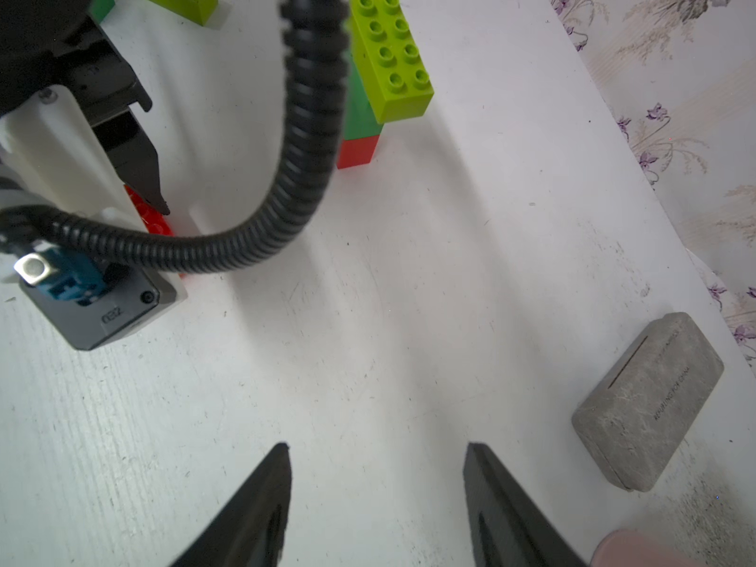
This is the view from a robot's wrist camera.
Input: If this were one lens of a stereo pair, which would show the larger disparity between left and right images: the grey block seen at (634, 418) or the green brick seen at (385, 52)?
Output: the green brick
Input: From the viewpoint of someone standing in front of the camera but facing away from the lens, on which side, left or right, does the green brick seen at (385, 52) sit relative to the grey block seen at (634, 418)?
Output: left
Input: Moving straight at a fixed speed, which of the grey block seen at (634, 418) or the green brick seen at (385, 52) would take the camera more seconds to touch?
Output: the grey block
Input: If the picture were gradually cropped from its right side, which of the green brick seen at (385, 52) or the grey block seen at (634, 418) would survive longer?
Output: the green brick
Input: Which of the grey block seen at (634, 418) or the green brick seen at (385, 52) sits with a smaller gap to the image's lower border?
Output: the grey block
